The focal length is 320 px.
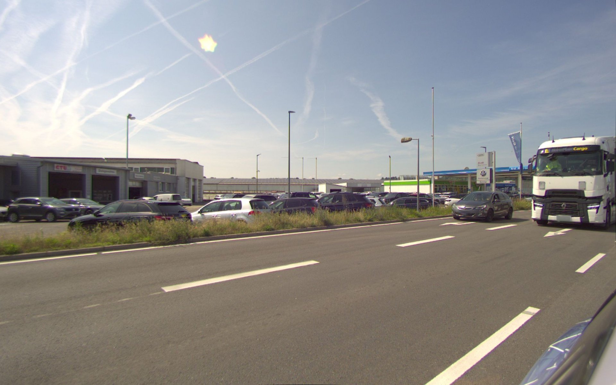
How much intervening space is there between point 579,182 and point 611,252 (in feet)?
21.3

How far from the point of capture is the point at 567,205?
1342cm

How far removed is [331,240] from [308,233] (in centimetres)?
150

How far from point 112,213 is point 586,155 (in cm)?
1971

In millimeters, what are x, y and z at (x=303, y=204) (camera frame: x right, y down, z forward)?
(-6, 683, 14162)

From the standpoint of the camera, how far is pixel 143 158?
54.4m

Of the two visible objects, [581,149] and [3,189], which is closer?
[581,149]

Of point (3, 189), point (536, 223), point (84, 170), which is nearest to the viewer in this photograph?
point (536, 223)

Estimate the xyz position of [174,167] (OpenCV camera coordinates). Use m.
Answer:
(-21.83, -3.40, 53.71)

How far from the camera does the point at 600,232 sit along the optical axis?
11.8m

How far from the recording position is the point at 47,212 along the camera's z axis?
64.7ft

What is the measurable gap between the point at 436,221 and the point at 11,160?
31.7 m

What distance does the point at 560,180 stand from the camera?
13.6 meters

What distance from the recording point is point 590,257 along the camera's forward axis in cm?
728

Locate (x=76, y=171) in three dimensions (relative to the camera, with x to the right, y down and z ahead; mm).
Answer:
(-20321, -1509, 28439)

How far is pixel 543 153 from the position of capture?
14530 millimetres

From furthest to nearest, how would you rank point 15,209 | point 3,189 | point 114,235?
point 3,189 → point 15,209 → point 114,235

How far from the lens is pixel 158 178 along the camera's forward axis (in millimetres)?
45400

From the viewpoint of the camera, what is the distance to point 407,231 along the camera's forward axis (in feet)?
36.9

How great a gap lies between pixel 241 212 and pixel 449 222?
9.27m

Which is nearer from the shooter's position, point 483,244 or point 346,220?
point 483,244

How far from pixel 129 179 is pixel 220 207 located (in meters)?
28.7

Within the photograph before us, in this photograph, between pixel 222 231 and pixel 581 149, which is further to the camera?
pixel 581 149
